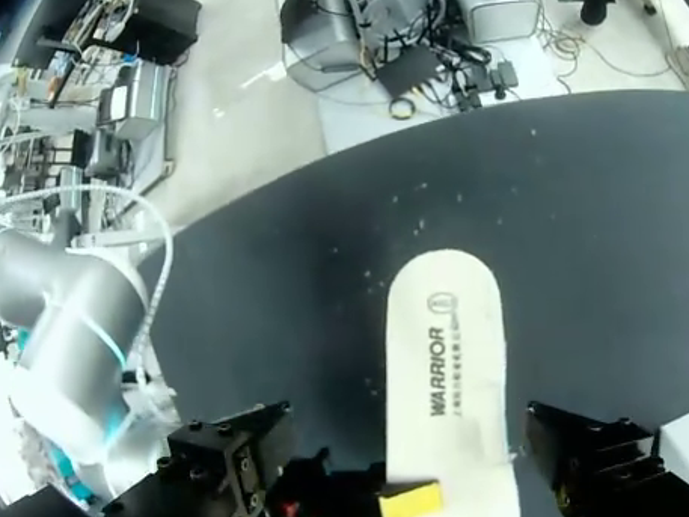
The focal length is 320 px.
(1) Which is the closer of the two, the spot at (x=266, y=80) or the spot at (x=602, y=181)?
A) the spot at (x=602, y=181) B) the spot at (x=266, y=80)
Solution: A
(2) Which is the more distant of the spot at (x=315, y=332) and the spot at (x=222, y=430)?
A) the spot at (x=222, y=430) B) the spot at (x=315, y=332)
Solution: B
(3) How far does the spot at (x=379, y=314) lie from the point of view of this shot?
A) 330 mm B) 1015 mm C) 480 mm D) 698 mm
Solution: A
(4) Depth of the spot at (x=511, y=214) from the viewer?
A) 268 mm B) 535 mm
Solution: A
(5) I'd like the distance from the camera to the spot at (x=662, y=445).
A) 114 mm B) 44 mm C) 183 mm D) 71 mm
Solution: C
(6) Can you measure the spot at (x=602, y=181) to the spot at (x=511, y=214)?
A) 103 mm B) 188 mm
Solution: A
